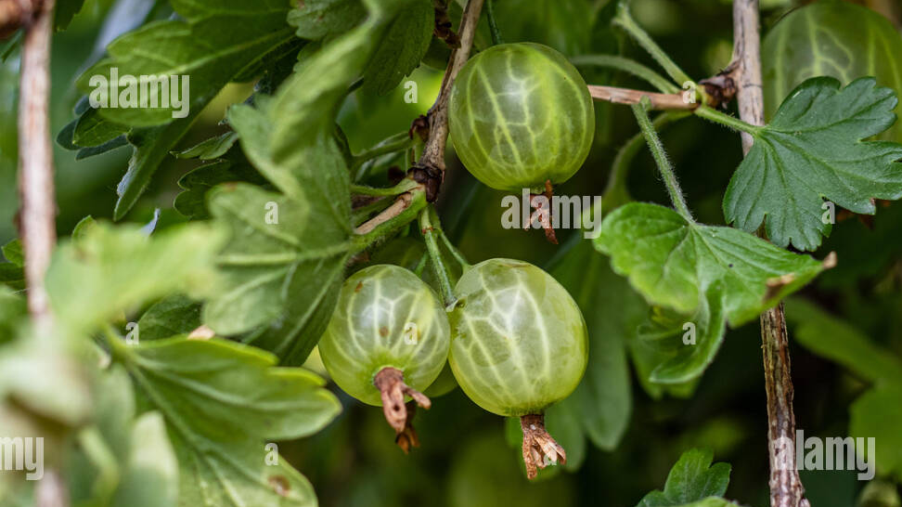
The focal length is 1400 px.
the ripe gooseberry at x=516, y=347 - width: 1.7 cm
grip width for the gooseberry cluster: 2.7 cm
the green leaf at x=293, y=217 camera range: 15.8 cm
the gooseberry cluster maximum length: 5.1 cm
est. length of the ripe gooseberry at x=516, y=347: 2.6 cm
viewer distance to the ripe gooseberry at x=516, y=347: 16.9 cm
